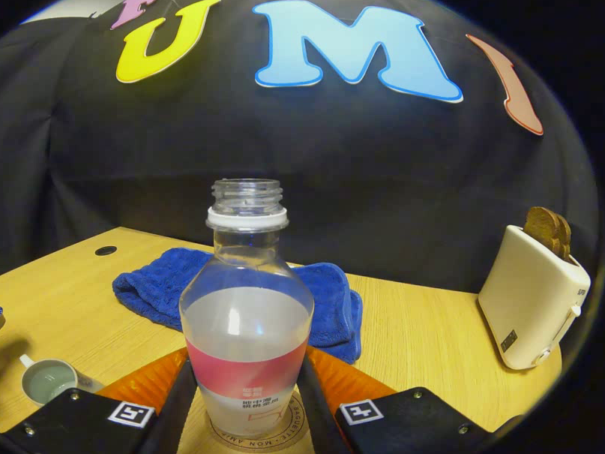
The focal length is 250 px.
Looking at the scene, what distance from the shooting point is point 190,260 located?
0.325 m

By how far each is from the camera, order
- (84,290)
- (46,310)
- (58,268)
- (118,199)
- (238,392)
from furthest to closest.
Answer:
(118,199) → (58,268) → (84,290) → (46,310) → (238,392)

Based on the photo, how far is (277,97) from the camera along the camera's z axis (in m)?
0.336

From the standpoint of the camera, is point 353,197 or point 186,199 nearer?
point 353,197

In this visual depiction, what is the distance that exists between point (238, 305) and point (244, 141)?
1.192 feet

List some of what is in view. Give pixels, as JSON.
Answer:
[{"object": "clear water bottle", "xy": [245, 323]}, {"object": "round coaster", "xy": [288, 432]}]

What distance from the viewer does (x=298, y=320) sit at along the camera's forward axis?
82 mm

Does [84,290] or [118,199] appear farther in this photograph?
[118,199]

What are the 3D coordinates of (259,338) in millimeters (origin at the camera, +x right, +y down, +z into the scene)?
(-13, 42, 71)

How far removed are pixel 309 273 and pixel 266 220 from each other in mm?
251

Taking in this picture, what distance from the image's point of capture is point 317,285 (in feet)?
0.937

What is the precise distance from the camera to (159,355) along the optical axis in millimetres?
175

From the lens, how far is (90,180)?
0.465 meters

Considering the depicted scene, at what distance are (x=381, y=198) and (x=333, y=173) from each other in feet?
0.278

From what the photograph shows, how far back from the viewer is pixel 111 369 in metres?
0.135

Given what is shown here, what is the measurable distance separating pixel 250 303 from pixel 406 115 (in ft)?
1.210

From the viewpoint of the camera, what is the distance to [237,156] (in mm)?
385

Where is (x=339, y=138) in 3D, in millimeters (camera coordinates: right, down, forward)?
(62, -151, 341)
